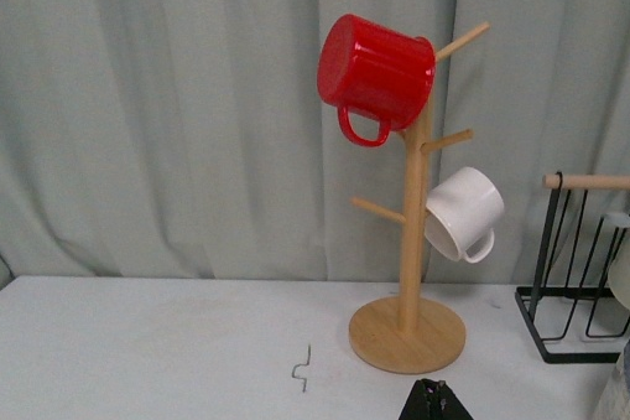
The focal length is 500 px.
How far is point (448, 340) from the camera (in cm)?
51.9
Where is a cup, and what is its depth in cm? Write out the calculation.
Location: (466, 207)
Edge pixels: (449, 258), (475, 170)
Apparent span = sqrt((475 - 449)**2 + (258 - 170)**2) = 92 px
Actual span ~ 8.9 cm
Distance = focal length * actual span / apparent span = 500 * 8.9 / 92 = 48.4 cm
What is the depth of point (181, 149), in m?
0.521
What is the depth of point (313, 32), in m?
0.460
